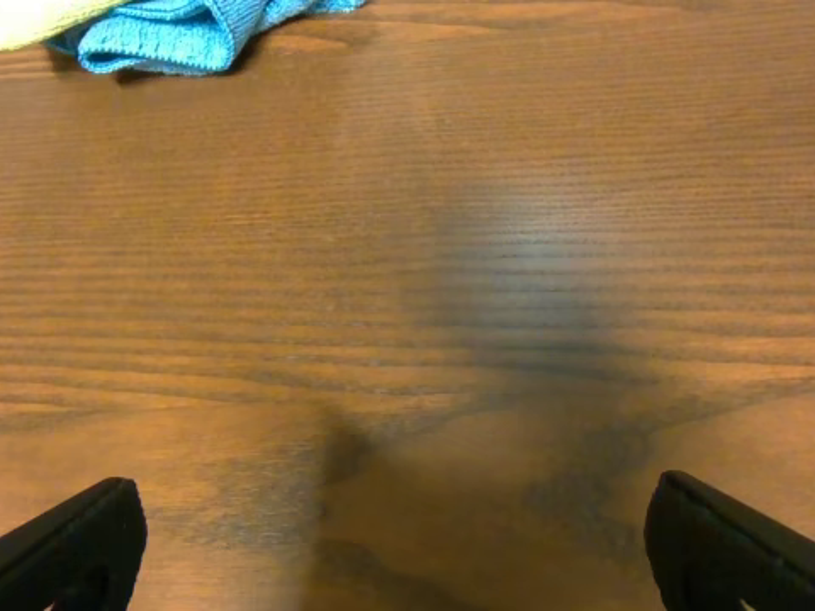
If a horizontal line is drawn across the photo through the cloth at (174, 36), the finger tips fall below it.
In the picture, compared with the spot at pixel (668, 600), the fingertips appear higher.
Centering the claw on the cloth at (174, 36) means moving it 98 mm left and 73 mm up.
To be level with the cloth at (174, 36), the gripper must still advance 212 mm.
